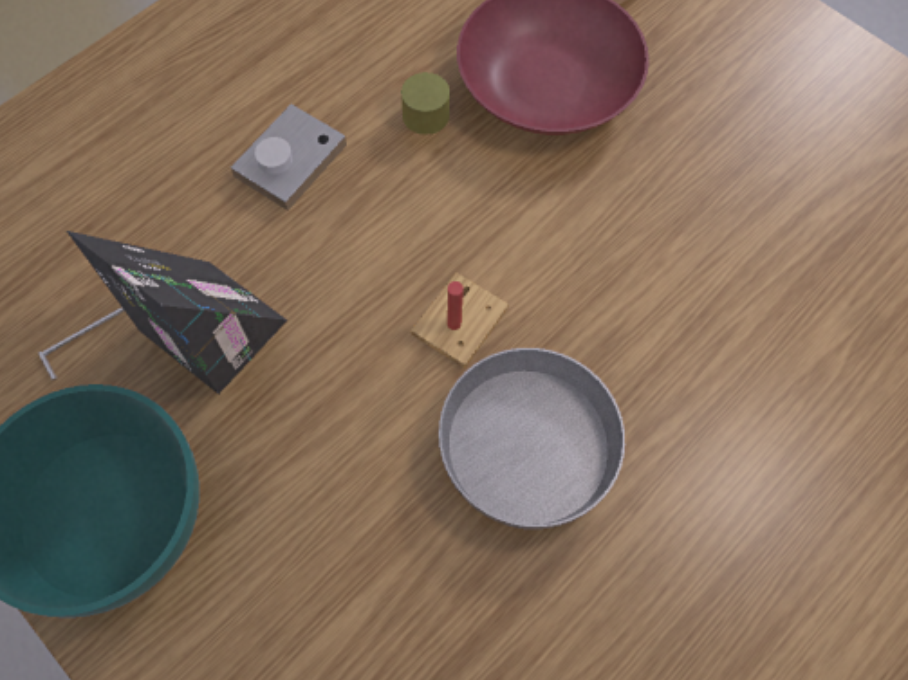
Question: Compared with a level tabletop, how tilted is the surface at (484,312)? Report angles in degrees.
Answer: 1 deg

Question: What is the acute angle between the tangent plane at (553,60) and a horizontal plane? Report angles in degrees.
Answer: 0 deg

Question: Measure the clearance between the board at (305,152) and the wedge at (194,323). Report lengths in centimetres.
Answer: 8.0 centimeters

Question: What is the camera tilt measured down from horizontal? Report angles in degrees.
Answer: 67 deg

